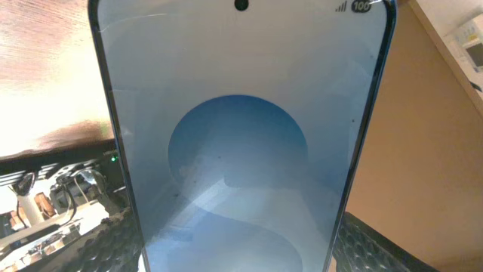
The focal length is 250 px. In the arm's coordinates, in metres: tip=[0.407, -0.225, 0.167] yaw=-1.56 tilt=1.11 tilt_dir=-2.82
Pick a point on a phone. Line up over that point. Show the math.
Phone: at (242, 78)
Spot straight below the gripper: (239, 223)
Offset right in the image ≈ 0.025 m
Offset up in the image ≈ 0.034 m
Image right, in the arm's axes = (cos(yaw), sin(yaw)) = (cos(-1.56), sin(-1.56)) = (0.011, -1.000)
Image up, in the arm's axes = (-sin(yaw), cos(yaw)) = (1.000, 0.011)
Move = offset right × image right + offset up × image up = 0.025 × (0.011, -1.000) + 0.034 × (1.000, 0.011) = (0.034, -0.025) m
Target = tip + move = (0.407, -0.225) + (0.034, -0.025) = (0.441, -0.250) m
Distance to move = √(0.034² + (-0.025)²) = 0.042 m
Lined up to begin with (within 0.02 m)? 0.042 ≥ 0.02, so no
